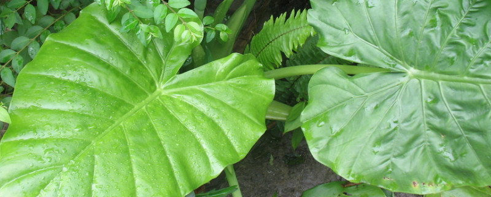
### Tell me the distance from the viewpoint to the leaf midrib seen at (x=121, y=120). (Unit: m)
1.067m

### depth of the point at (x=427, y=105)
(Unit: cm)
108.7cm

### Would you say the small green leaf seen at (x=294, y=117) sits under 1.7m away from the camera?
yes

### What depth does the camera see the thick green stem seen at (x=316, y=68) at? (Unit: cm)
124.1cm

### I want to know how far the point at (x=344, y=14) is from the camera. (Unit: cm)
111.0cm

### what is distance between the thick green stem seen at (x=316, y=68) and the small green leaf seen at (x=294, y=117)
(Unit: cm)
16.0cm

